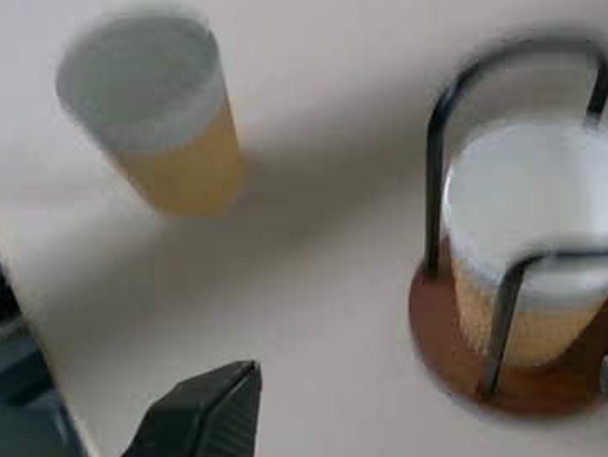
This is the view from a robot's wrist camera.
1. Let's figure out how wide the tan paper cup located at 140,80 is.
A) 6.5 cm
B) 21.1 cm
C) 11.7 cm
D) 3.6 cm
A)
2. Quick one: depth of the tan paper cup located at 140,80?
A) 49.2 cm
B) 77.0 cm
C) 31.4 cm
C)
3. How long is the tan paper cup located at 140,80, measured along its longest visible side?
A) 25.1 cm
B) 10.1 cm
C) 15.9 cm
B)
